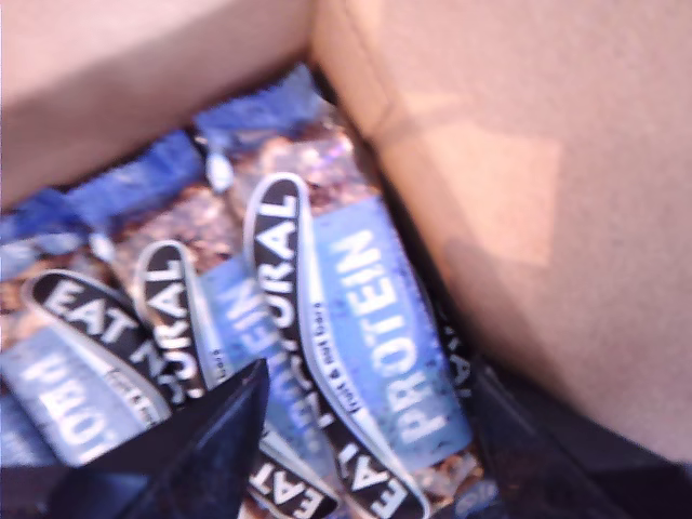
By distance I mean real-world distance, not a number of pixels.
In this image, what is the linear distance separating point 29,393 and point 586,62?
148 mm

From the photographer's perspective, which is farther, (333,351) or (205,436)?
(333,351)

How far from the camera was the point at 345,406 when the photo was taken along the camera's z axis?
0.392 feet

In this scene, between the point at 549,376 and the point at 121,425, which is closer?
the point at 549,376

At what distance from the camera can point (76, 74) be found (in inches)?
3.42

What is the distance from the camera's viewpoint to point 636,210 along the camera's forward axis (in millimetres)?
78

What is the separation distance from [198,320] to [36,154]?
0.055 m

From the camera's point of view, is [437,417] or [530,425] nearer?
[530,425]

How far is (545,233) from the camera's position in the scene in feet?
0.291

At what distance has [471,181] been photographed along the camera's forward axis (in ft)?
0.309

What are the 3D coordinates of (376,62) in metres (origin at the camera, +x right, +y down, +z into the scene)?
(0.005, -0.040, 0.096)

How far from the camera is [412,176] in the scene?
111mm

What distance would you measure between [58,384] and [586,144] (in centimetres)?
13.7

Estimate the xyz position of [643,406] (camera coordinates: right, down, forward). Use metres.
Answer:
(0.054, 0.026, 0.091)

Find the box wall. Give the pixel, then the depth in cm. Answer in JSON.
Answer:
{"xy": [519, 162], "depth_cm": 8.7}

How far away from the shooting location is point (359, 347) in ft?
0.394

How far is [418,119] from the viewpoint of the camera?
0.313 ft

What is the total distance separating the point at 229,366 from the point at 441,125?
0.085 meters
